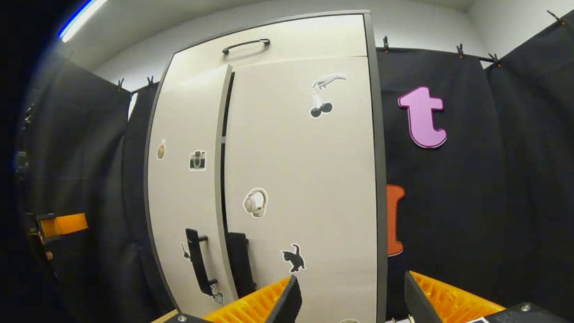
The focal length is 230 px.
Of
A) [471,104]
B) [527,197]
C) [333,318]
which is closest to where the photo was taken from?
[333,318]

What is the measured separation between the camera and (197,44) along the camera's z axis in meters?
0.61

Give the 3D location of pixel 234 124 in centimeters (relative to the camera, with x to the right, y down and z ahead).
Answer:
(-10.1, -7.8, 41.5)

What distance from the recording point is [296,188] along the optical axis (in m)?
0.36

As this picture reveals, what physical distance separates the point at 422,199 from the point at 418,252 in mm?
237

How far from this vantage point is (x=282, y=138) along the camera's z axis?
1.262 ft

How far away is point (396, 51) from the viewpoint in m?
0.92

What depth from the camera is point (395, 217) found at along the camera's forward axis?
725mm

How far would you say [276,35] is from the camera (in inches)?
20.11

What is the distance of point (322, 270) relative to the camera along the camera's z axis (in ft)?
1.10

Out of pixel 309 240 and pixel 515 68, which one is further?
pixel 515 68

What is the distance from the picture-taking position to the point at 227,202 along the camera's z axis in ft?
1.27

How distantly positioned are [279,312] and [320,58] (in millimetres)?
508

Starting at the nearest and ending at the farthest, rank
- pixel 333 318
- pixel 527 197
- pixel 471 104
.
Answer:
1. pixel 333 318
2. pixel 527 197
3. pixel 471 104

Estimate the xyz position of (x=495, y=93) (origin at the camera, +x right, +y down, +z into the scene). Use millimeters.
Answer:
(994, -419, 710)

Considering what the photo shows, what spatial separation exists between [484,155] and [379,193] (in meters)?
0.73

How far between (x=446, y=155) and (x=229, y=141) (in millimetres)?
785

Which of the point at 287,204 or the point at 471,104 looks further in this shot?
the point at 471,104

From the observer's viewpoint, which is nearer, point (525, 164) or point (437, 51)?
point (525, 164)

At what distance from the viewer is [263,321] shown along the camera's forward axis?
88 millimetres

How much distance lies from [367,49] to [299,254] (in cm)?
49.1

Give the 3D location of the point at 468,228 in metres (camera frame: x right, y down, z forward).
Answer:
(0.676, 0.299, 0.620)

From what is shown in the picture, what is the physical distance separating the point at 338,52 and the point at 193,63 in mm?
426
